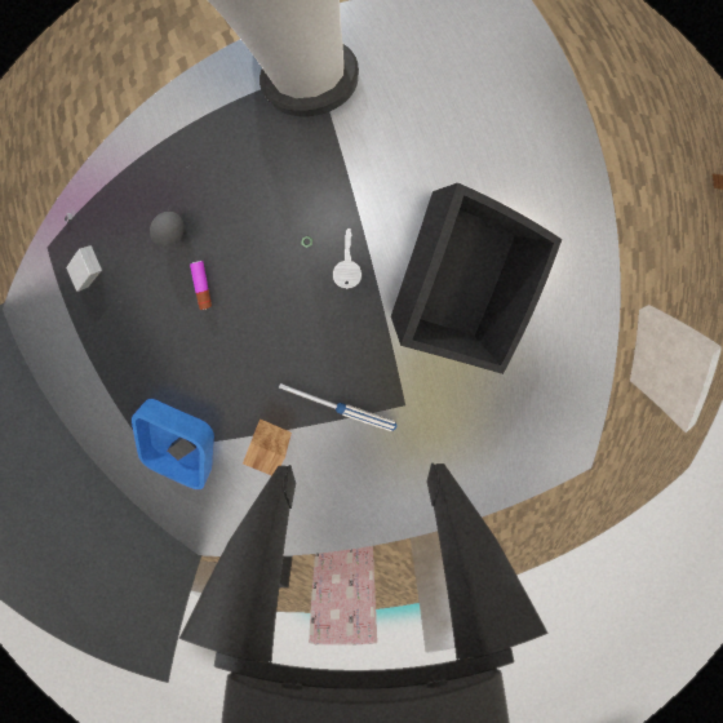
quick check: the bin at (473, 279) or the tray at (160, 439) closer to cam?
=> The bin
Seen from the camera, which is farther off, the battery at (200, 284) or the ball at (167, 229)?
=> The battery
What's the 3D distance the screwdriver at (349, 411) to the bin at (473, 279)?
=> 19.9 cm
